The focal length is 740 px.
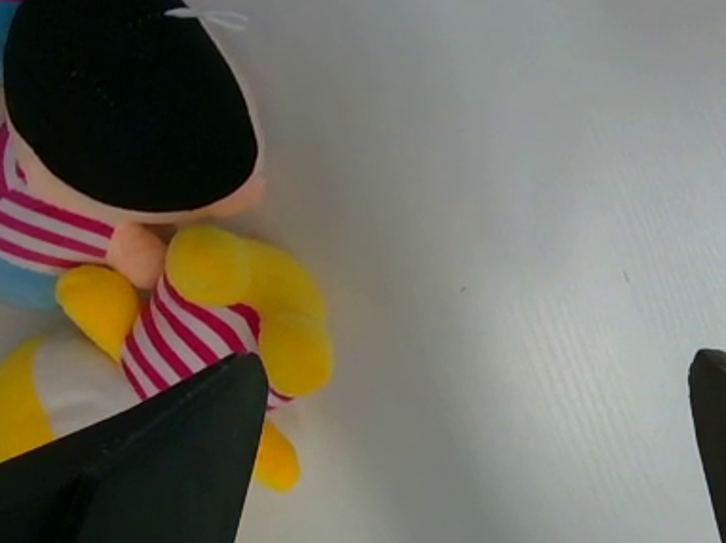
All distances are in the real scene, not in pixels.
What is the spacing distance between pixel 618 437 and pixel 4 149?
12.99 inches

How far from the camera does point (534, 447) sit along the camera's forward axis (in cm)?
39.7

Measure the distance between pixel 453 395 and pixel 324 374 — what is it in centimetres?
9.1

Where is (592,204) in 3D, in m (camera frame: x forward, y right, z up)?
(0.375, 0.119, 0.035)

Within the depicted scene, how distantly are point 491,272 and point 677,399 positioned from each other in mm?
123

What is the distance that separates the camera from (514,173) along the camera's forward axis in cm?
37.9

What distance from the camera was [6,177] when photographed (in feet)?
1.129

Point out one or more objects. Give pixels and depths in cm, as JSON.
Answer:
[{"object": "black-haired boy doll", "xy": [128, 105], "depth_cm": 32.2}]

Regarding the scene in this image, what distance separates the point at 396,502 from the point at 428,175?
18.1cm

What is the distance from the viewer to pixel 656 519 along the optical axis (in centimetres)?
39.3

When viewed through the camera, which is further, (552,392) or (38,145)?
(552,392)

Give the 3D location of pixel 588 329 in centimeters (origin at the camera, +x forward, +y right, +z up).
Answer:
(38.4, 12.0, -3.1)

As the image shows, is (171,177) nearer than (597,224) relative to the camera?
Yes

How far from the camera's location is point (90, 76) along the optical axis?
31.8 centimetres

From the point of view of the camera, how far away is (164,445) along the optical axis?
0.359ft

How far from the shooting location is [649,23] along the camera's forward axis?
359 millimetres

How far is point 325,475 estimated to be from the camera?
41.6 centimetres
